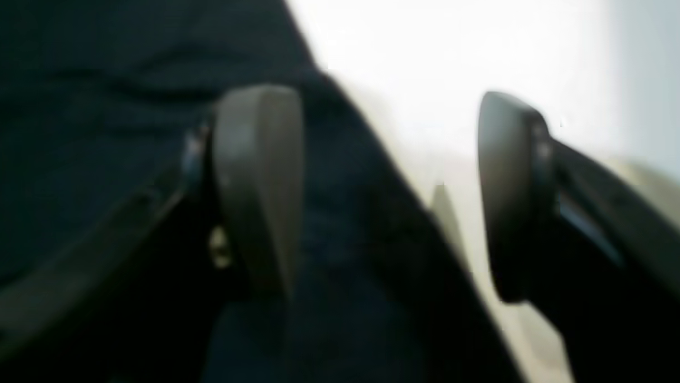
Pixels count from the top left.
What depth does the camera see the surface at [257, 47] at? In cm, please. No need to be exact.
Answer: 17 centimetres, roughly.
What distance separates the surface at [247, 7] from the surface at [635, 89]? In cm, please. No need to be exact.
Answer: 13 centimetres
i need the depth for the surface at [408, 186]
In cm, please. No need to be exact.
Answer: It's roughly 15 centimetres from the lens.
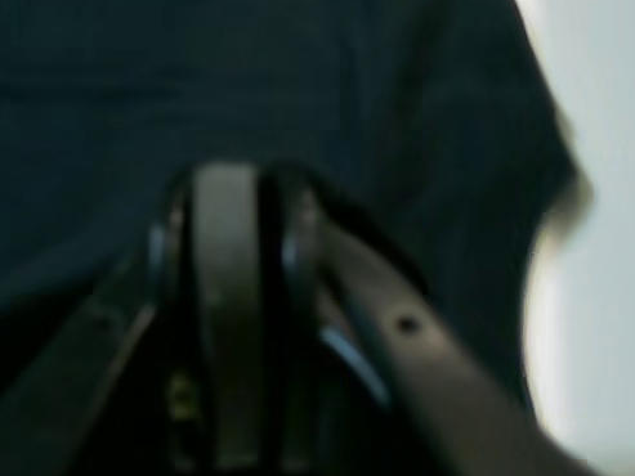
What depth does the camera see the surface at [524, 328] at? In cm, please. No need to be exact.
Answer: 25 centimetres, roughly.
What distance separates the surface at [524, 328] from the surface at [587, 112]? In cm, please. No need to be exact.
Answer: 9 centimetres
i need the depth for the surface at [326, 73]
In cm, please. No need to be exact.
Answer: It's roughly 28 centimetres from the lens.
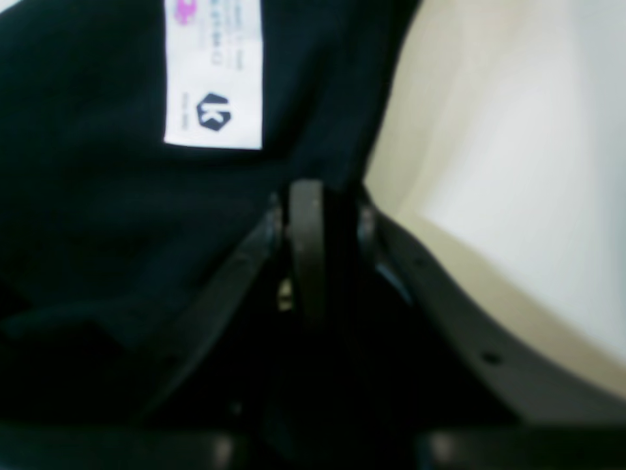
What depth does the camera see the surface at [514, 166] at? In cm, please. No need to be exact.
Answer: 10 centimetres, roughly.
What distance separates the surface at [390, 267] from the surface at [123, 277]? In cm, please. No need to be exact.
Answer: 9 centimetres
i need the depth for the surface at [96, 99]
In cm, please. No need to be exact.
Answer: It's roughly 12 centimetres from the lens.
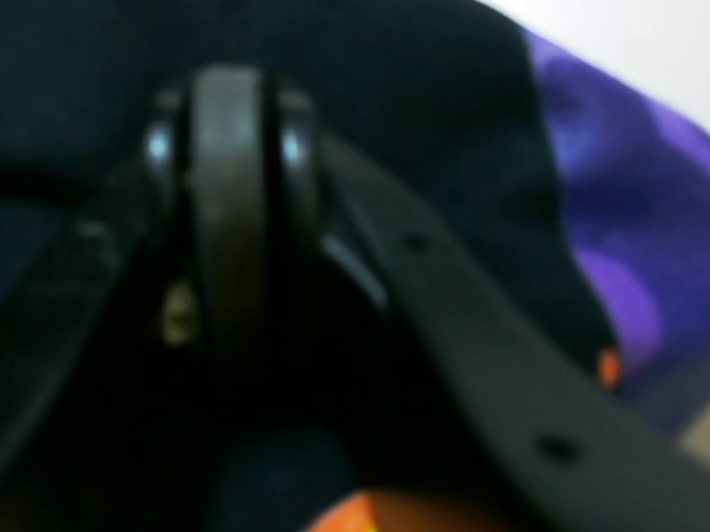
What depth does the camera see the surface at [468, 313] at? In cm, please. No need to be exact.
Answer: 7 centimetres, roughly.
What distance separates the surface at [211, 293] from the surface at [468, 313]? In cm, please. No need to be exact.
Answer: 4 centimetres
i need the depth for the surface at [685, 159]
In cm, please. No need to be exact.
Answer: It's roughly 12 centimetres from the lens.
